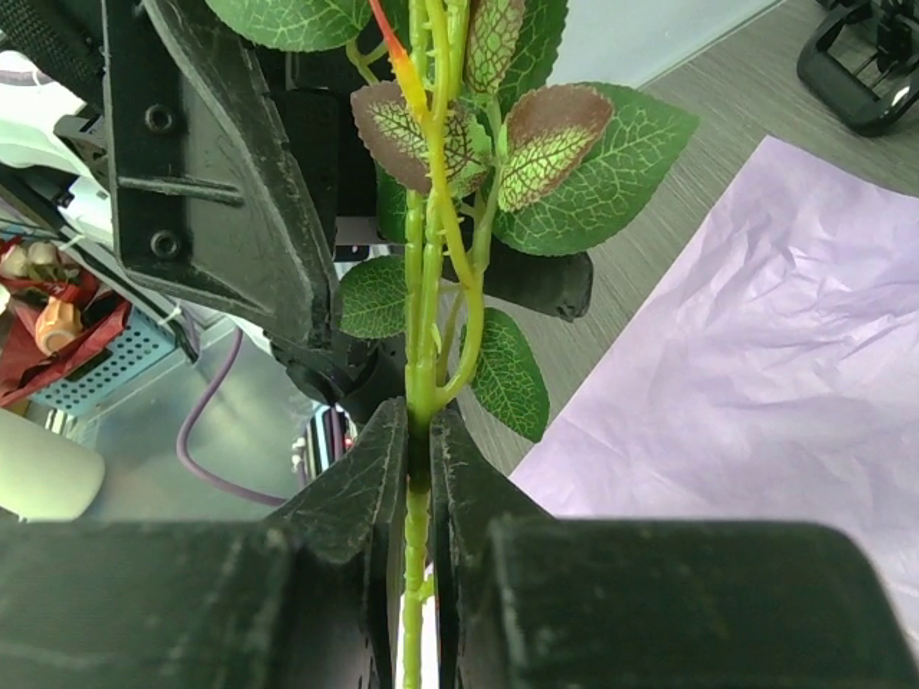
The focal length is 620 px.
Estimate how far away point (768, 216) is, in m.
0.462
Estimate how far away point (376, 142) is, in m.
0.118
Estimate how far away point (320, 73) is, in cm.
17.2
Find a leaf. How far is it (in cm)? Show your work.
Location: (582, 214)
Endpoints: (540, 255), (651, 97)
Apparent size = sqrt((651 - 540)^2 + (255 - 97)^2) = 193 px
Physical size: about 3.7 cm
Distance from the camera = focal length * physical size / apparent size = 620 * 3.7 / 193 = 11.9 cm
